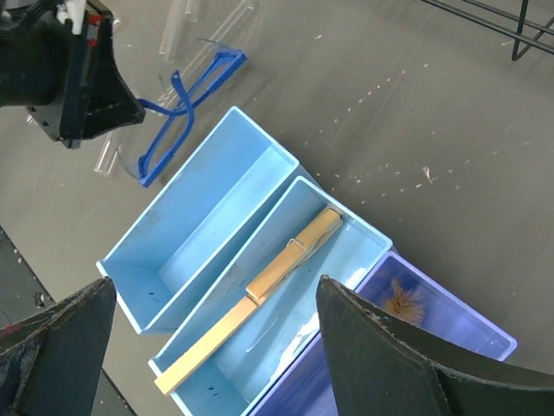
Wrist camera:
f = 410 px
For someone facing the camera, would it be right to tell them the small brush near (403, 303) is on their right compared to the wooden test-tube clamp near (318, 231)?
no
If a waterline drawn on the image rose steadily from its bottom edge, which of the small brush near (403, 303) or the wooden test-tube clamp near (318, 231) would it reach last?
the wooden test-tube clamp
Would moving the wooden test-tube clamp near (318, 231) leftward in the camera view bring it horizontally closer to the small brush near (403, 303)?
no
